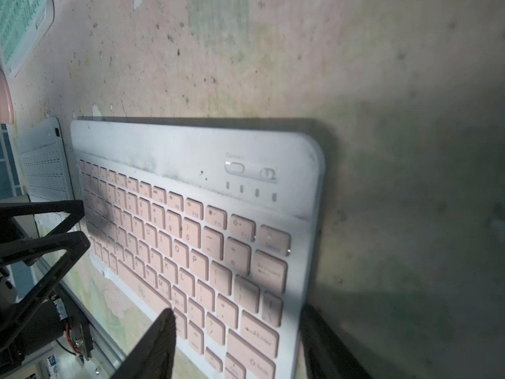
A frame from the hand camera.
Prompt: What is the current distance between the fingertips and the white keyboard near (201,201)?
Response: 2.0 inches

